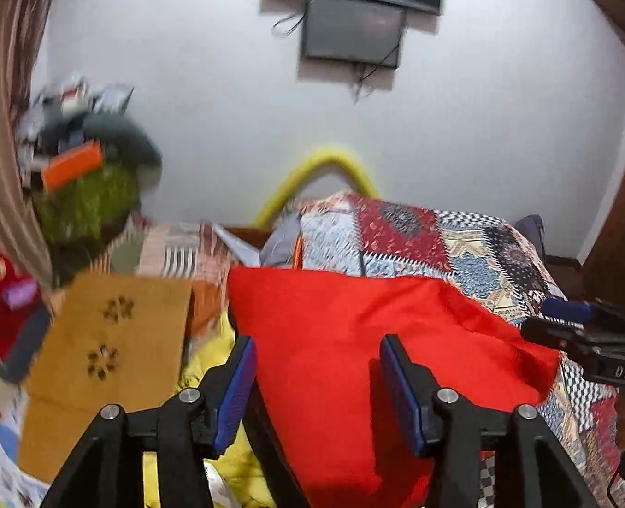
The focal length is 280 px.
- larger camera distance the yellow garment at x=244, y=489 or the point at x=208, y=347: the point at x=208, y=347
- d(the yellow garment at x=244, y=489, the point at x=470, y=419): 314 mm
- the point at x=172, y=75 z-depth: 983 mm
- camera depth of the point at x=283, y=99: 1090 mm
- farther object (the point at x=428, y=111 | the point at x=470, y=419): the point at x=428, y=111
